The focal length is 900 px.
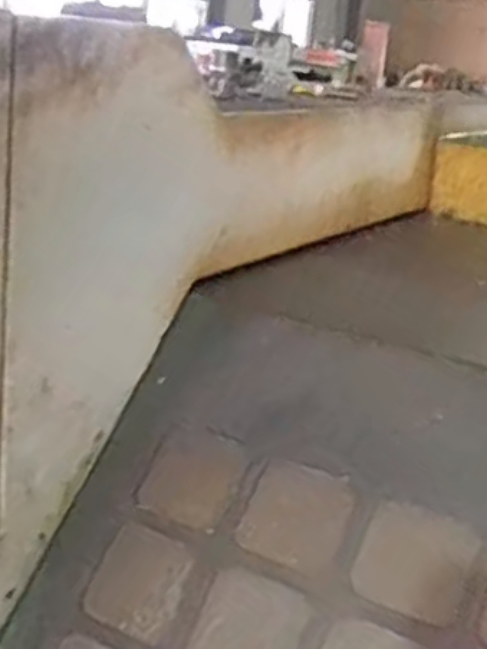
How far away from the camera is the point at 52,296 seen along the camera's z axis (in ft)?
1.633

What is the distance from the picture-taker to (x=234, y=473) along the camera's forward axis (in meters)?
0.545

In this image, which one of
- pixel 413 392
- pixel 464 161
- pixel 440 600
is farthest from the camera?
pixel 464 161

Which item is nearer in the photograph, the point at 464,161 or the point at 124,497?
the point at 124,497

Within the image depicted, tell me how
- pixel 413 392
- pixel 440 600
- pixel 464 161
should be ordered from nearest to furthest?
pixel 440 600
pixel 413 392
pixel 464 161

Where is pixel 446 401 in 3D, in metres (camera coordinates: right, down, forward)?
(0.115, 0.043, 0.512)

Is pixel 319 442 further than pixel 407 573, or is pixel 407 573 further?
pixel 319 442

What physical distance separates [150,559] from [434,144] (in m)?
0.627

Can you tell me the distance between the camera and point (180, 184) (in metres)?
0.540

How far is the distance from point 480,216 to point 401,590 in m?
0.603

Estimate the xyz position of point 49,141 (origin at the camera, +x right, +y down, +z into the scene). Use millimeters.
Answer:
(-102, -97, 468)

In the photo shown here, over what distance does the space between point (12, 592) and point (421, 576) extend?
0.766ft

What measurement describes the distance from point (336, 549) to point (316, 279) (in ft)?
0.830

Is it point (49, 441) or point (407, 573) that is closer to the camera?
point (407, 573)

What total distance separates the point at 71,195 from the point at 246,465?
190mm

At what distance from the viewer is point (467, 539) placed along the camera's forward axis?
47.9 centimetres

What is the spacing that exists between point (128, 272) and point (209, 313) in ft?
0.293

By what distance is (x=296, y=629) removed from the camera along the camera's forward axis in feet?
1.606

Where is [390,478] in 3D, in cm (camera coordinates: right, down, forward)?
(8.2, 8.5, 50.8)

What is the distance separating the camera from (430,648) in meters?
0.462

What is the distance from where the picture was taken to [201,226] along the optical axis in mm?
586

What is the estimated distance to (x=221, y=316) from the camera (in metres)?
0.601

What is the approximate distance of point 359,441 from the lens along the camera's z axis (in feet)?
1.722
